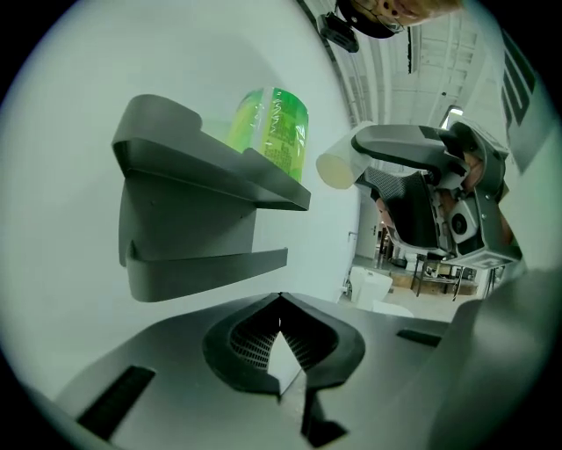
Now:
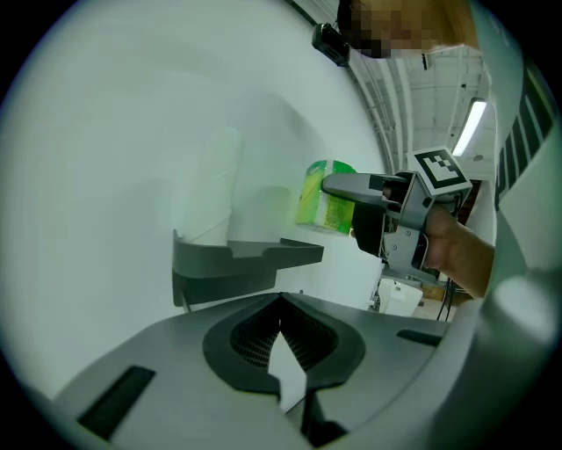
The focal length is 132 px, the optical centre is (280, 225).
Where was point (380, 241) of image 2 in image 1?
moved
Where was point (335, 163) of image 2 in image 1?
moved
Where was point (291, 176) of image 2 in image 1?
hidden
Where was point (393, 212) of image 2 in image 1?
moved
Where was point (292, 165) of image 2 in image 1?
hidden
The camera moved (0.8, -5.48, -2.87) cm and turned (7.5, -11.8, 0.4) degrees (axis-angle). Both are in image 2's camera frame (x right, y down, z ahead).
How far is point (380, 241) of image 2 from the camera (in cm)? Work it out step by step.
Same point in image 1: it moved, so can't triangulate
Depth by eye ≈ 17.2 cm
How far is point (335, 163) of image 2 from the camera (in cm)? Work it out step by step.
Same point in image 1: it moved, so can't triangulate
Depth by eye ≈ 16.3 cm
